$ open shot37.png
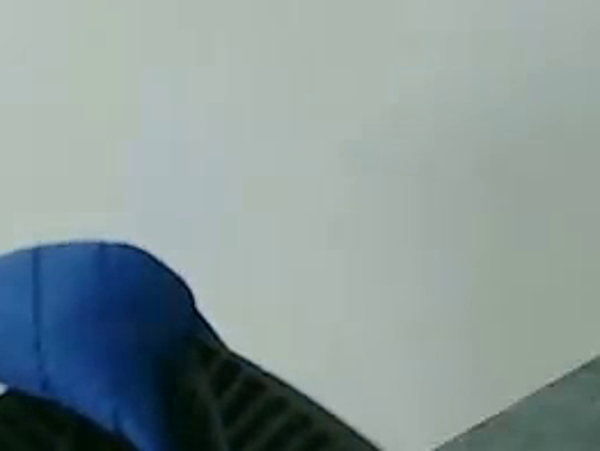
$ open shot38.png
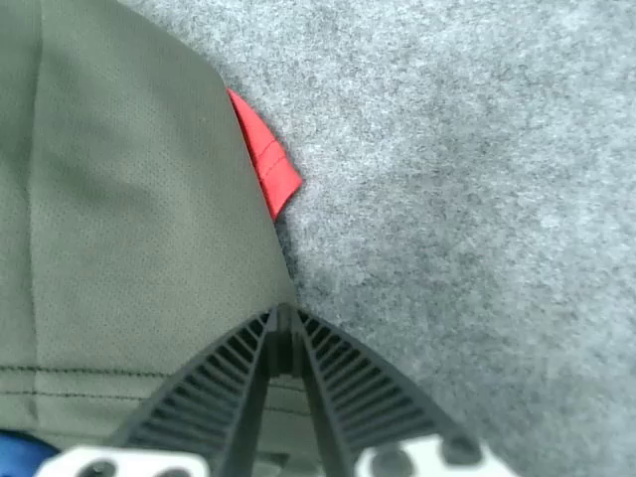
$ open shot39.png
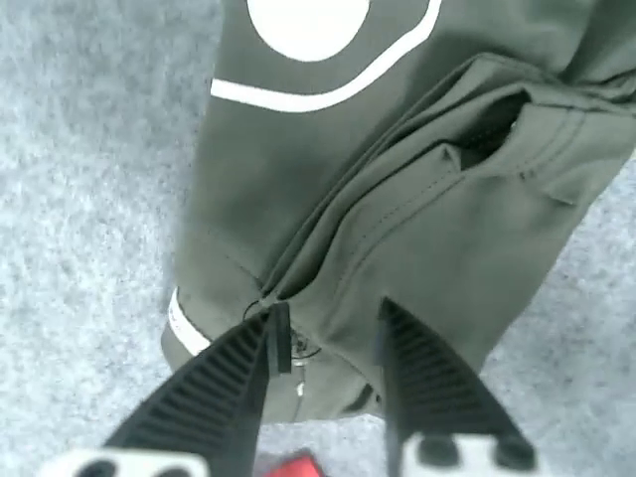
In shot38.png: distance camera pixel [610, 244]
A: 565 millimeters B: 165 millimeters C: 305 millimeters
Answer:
B
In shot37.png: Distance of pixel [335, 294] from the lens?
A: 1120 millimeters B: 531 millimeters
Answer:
B
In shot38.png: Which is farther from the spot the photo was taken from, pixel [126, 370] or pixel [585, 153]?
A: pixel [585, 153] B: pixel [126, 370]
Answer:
A
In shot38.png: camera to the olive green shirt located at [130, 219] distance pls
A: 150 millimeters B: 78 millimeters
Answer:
A
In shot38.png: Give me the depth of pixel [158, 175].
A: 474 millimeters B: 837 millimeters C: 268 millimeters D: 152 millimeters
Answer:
D
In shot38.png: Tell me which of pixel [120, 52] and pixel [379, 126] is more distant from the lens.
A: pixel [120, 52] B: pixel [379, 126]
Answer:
B
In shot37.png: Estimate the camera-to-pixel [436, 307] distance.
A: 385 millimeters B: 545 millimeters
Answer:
B
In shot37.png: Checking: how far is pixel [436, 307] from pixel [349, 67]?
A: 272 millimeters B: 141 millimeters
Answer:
B
